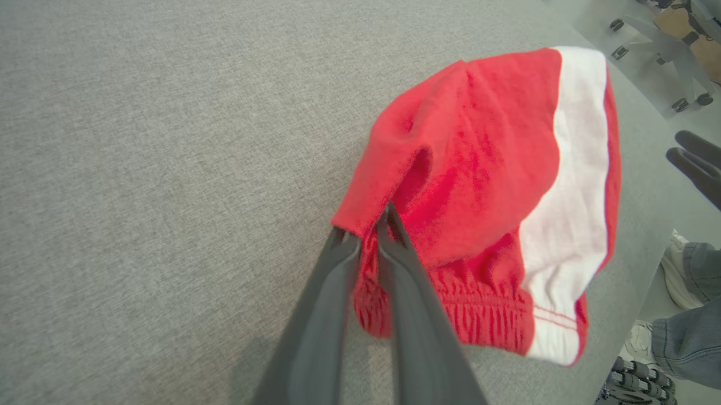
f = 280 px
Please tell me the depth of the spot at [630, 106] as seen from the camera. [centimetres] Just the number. 34.2
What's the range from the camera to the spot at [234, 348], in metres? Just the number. 0.120
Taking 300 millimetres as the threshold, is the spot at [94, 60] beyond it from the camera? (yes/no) no
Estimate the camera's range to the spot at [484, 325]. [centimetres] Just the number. 12.6
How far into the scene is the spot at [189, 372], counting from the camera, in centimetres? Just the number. 11.2
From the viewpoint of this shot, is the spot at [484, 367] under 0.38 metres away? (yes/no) yes
